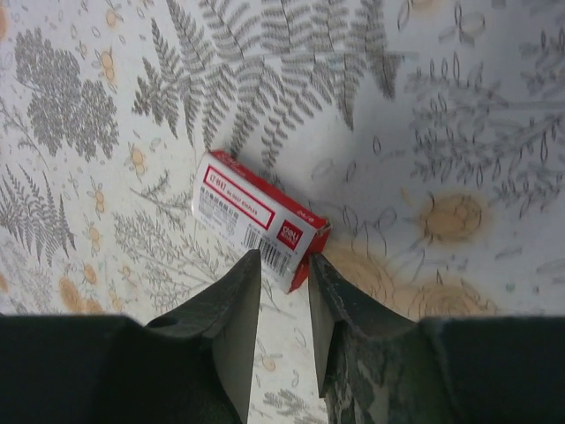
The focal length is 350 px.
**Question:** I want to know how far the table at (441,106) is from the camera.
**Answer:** 12.0 centimetres.

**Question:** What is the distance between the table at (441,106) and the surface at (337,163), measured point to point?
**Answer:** 4.5 centimetres.

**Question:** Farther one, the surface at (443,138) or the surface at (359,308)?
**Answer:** The surface at (443,138).

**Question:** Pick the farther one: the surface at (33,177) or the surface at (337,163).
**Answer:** The surface at (33,177).

